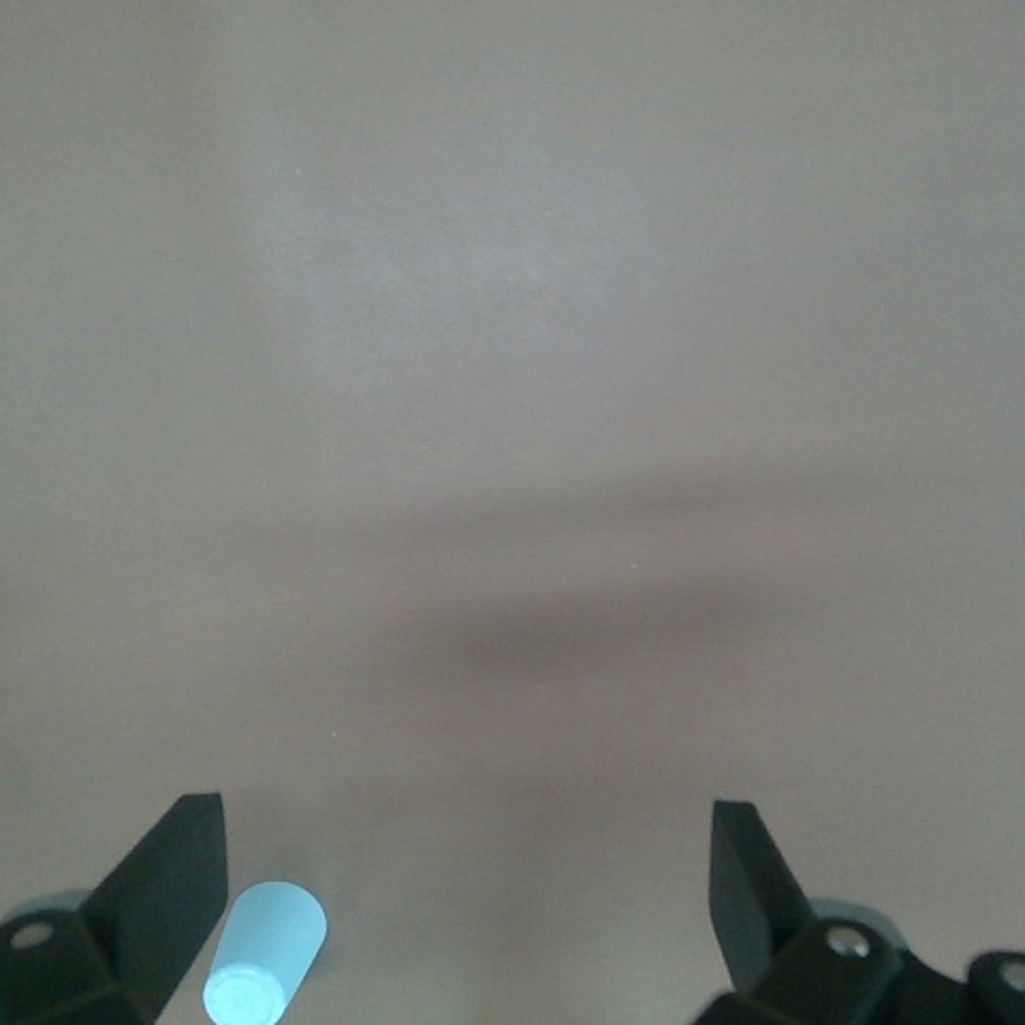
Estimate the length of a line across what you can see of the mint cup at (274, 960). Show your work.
Real span ≈ 6.4 cm
Edges: (221, 943), (306, 971)
Apparent span = √((306 - 221)² + (971 - 943)²) = 89 px
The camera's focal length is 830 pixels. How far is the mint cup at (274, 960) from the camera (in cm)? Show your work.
Depth = focal length · real span / apparent span = 830 · 6.4 / 89 = 59.7 cm
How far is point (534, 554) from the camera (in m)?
0.590
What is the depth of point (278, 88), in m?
0.533
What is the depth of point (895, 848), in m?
0.632
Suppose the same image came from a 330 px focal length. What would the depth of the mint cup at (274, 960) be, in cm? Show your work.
Depth = focal length · real span / apparent span = 330 · 6.4 / 89 = 23.7 cm
